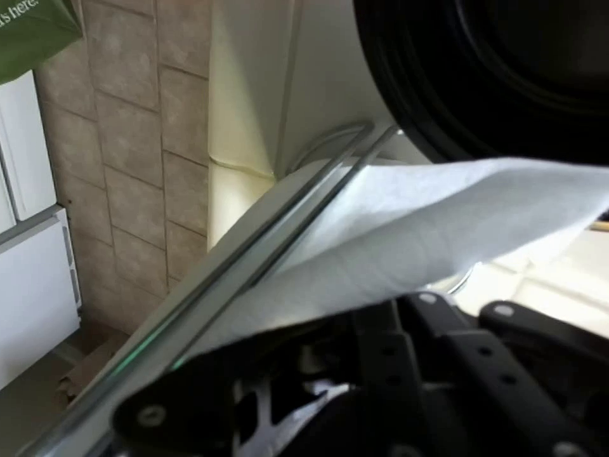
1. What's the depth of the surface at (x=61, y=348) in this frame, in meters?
2.53 metres.
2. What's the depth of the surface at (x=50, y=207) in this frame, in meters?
2.07 metres.
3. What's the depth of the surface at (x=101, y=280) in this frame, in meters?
2.30 metres.
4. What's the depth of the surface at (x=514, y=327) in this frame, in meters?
0.12 metres.
